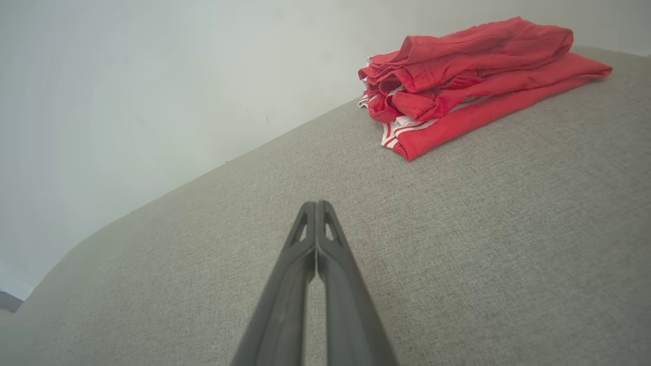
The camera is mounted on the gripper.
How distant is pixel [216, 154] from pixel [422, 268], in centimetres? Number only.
62.3
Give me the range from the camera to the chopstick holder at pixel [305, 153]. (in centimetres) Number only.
no chopstick holder in this image
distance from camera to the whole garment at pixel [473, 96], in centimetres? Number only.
24.1
